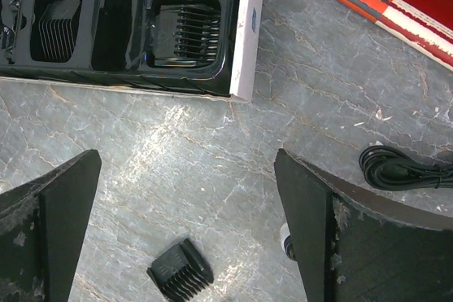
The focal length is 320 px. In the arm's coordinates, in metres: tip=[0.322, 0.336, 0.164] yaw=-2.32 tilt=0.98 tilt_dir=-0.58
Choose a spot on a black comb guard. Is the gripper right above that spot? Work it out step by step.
Black comb guard: pixel (180, 272)
Where the gripper would land: (227, 151)
Gap right in the image ≈ -0.043 m
Gap up in the image ≈ -0.108 m
Image right, in the arm's axes = (cos(yaw), sin(yaw)) = (cos(-2.32), sin(-2.32)) = (-0.681, -0.732)
Image up, in the arm's axes = (-sin(yaw), cos(yaw)) = (0.732, -0.681)
Move = gap right × image right + gap up × image up = -0.043 × (-0.681, -0.732) + (-0.108) × (0.732, -0.681) = (-0.050, 0.105) m
Goal = tip + move = (0.322, 0.336) + (-0.050, 0.105) = (0.272, 0.441) m
Length of the move = √((-0.050)² + 0.105²) = 0.116 m
Lined up (within 0.02 m)? 0.116 ≥ 0.02, so no
